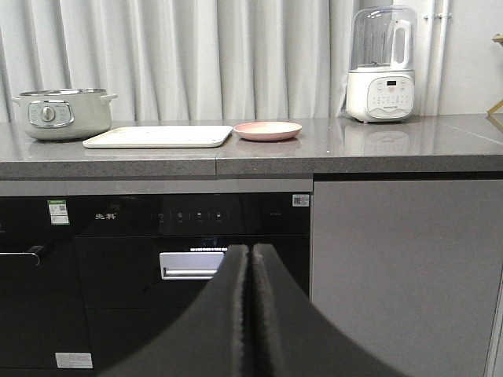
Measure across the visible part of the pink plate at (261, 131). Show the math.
True span: about 17.9 cm
Edge pixels: (235, 131), (299, 131)
Span in pixels = 299 - 235 = 64 px
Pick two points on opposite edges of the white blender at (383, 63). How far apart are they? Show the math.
True span: about 22.0 cm
Edge pixels: (351, 62), (412, 64)
Span in pixels = sqrt((412 - 351)^2 + (64 - 62)^2) = 61 px
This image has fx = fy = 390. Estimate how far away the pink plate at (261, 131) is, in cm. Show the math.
Distance from the camera = focal length * true span / span in pixels = 390 * 17.9 / 64 = 109.1 cm
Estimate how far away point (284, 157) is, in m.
0.90
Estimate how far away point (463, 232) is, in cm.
93.5
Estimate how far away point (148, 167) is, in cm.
91.0
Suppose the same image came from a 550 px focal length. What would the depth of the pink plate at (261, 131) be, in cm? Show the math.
Distance from the camera = focal length * true span / span in pixels = 550 * 17.9 / 64 = 153.8 cm
